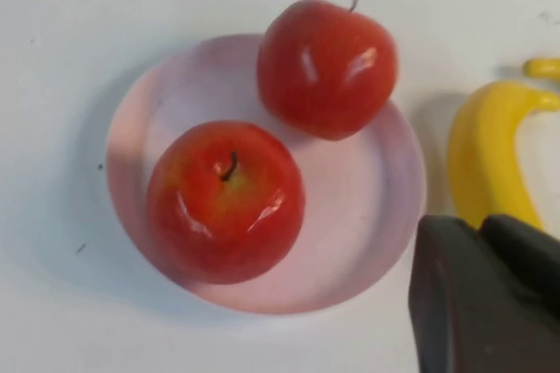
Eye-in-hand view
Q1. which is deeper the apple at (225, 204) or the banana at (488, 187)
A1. The banana is the farther one.

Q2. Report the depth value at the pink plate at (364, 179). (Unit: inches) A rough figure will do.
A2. Its depth is about 15 inches.

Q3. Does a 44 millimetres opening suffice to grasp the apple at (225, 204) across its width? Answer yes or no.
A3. no

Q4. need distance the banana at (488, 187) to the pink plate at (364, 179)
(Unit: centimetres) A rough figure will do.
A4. It comes to 7 centimetres.

